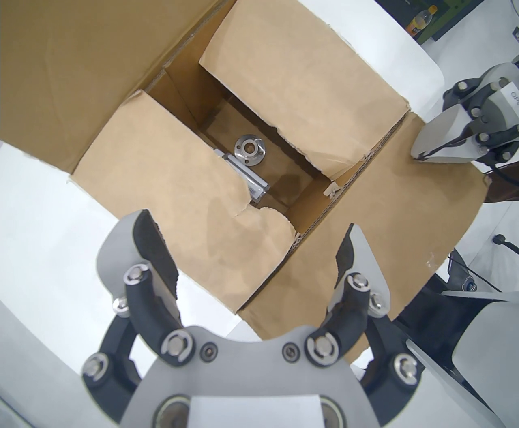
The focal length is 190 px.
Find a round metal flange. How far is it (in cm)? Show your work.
Location: (250, 149)
Endpoints: (237, 140), (263, 159)
Apparent span = √((263 − 237)² + (159 − 140)²) = 32 px
Actual span ≈ 5.9 cm
Distance from the camera = focal length × actual span ÷ apparent span = 190 × 5.9 ÷ 32 = 35.0 cm
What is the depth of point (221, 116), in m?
0.351
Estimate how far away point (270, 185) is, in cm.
36.0
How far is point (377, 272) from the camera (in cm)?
9.3
